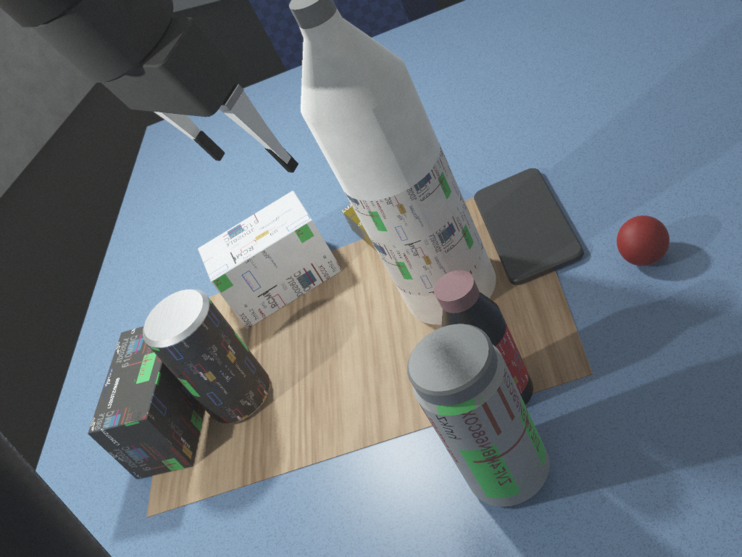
<question>Give me the direct distance from the phone seen at <527, 226> to the bottle seen at <387, 158>. Answer in cm.</question>
<answer>Approximately 21.3 centimetres</answer>
<question>Say the depth of the phone seen at <527, 226>. Answer in cm.</question>
<answer>Approximately 80.1 centimetres</answer>
<question>How much is the distance from the jar seen at <479, 414> to the box seen at <268, 260> (cm)?</question>
<answer>Approximately 36.2 centimetres</answer>
<question>Which object has the greater depth, the bottle seen at <387, 158> or the box seen at <268, 260>?</question>
<answer>The box</answer>
<question>Point <497, 196> vs point <376, 171>: how much deeper into the scene is the first (cm)?</question>
<answer>Approximately 20.0 centimetres</answer>
<question>Say whether the jar seen at <479, 414> is located less than 30 centimetres from the camera that shot this.</question>
<answer>No</answer>
<question>Depth estimate for point <163, 3>, please. Answer in cm.</question>
<answer>Approximately 50.6 centimetres</answer>
